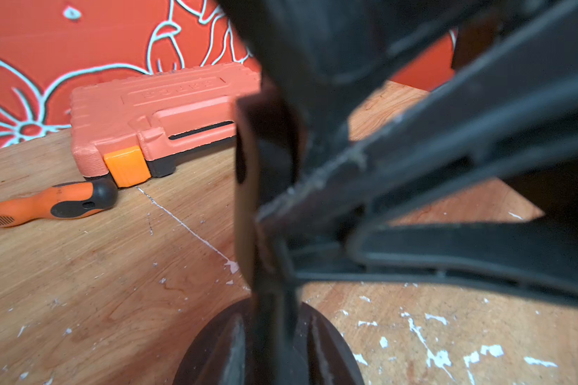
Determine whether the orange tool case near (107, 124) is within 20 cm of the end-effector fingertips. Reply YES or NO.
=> NO
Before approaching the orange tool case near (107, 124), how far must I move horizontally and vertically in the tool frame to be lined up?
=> left 18.7 cm, up 2.9 cm
